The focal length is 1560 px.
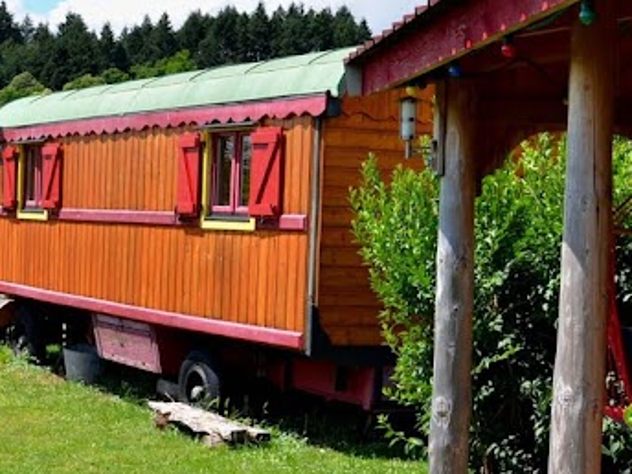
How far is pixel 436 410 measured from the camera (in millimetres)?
7221

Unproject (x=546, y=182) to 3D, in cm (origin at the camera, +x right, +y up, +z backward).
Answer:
(116, 28, -825)

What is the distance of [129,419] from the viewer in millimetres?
12069

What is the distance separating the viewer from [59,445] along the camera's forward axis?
10.8m

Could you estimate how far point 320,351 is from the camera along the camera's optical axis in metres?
10.4

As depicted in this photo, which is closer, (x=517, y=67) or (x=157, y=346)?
(x=517, y=67)

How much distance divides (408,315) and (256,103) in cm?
299

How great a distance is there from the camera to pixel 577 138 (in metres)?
5.32

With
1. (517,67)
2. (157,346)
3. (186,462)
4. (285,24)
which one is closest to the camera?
(517,67)

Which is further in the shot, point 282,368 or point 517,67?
point 282,368

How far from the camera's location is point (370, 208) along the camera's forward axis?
901 centimetres

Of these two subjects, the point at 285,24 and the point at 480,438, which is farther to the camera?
the point at 285,24

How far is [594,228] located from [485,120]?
2116 millimetres

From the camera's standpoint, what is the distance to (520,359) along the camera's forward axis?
8.46m

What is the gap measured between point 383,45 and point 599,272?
1.58 meters

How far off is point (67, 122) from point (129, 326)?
7.20 ft

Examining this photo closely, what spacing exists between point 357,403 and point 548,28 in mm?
5368

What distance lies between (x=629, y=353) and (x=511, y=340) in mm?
1502

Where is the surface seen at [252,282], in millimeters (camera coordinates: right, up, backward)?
(-447, -318, -11084)

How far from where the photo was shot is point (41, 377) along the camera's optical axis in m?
15.1

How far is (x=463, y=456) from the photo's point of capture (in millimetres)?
7204

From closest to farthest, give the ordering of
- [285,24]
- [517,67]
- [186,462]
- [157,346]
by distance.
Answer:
[517,67] < [186,462] < [157,346] < [285,24]

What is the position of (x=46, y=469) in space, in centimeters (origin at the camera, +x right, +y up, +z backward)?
(-169, -147, -973)
